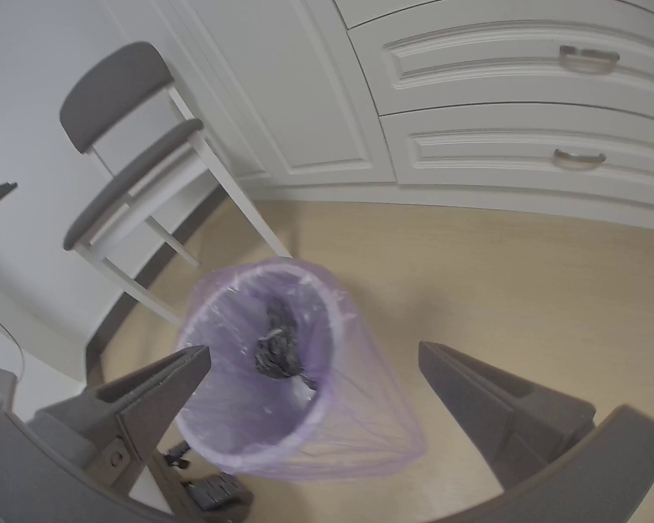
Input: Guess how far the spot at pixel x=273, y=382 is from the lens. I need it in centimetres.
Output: 29.7 centimetres.
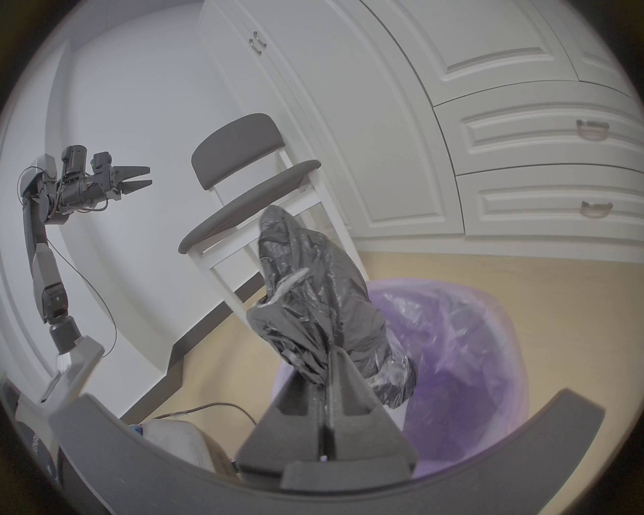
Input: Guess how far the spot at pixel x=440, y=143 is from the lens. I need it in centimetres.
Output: 33.8 centimetres.
